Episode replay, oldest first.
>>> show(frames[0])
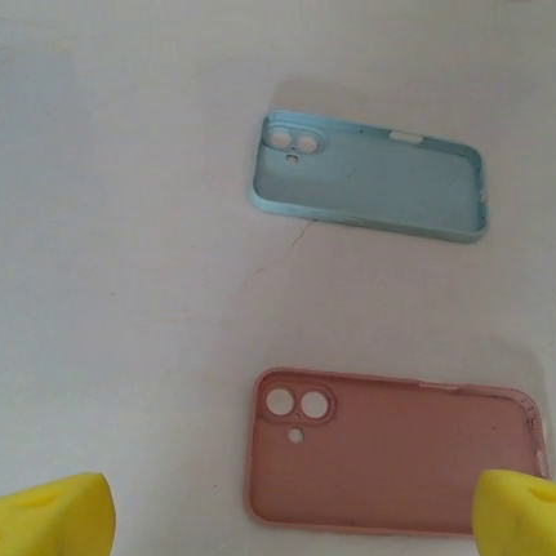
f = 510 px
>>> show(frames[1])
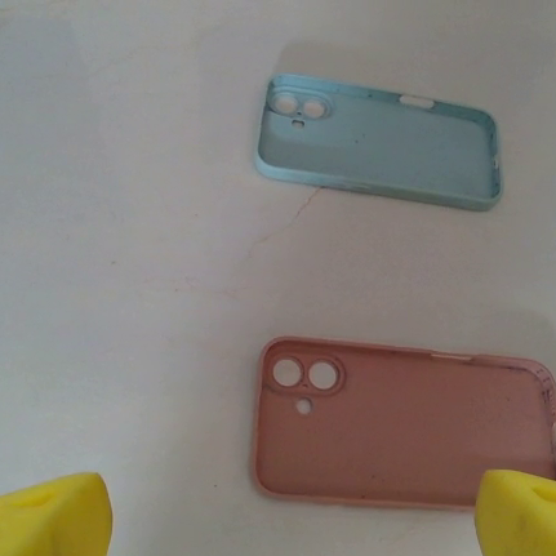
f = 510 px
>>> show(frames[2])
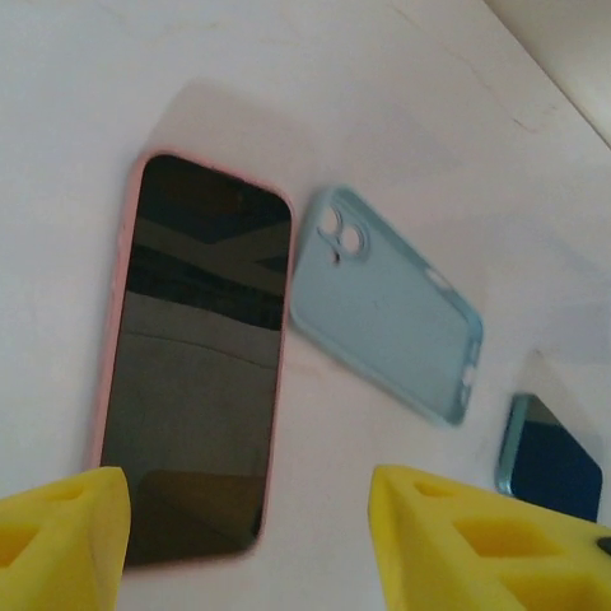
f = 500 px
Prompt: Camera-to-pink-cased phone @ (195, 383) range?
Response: About 18.2 centimetres.

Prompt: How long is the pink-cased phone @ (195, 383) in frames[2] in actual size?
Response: Roughly 14.4 centimetres at its longest.

